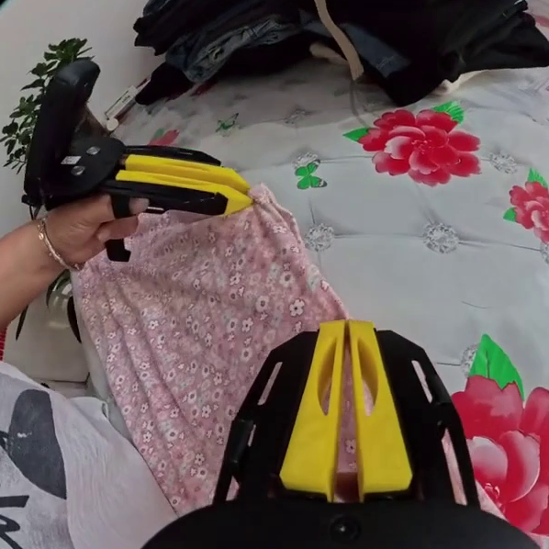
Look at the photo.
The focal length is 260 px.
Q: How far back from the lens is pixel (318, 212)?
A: approximately 288 millimeters
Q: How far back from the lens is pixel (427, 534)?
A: approximately 26 millimeters
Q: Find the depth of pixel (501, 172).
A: approximately 212 millimeters
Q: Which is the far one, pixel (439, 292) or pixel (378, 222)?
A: pixel (378, 222)
